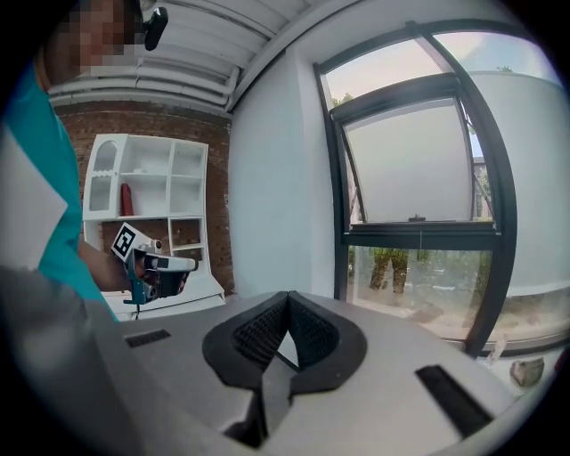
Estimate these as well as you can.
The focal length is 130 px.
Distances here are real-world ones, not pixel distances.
A straight line from pixel (388, 127) to pixel (251, 309) would be 109.9 cm long.
Comparing pixel (316, 291) with pixel (198, 184), the object at greater depth is pixel (198, 184).
The range from the camera to pixel (388, 127) is 62.5 cm.
